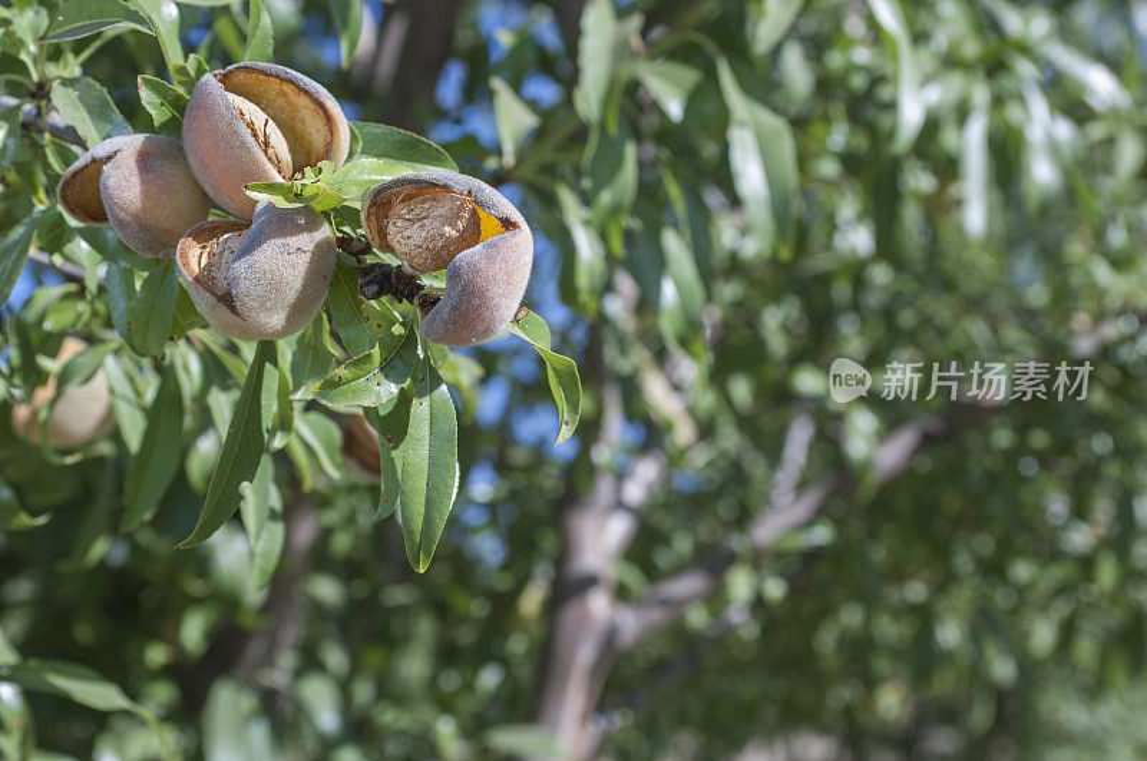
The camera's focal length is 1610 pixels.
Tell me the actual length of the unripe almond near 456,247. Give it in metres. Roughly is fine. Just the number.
0.04
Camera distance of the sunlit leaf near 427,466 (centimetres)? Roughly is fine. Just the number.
37
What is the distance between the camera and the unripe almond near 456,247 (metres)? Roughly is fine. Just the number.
0.36
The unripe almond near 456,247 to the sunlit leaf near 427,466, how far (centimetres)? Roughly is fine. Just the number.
5
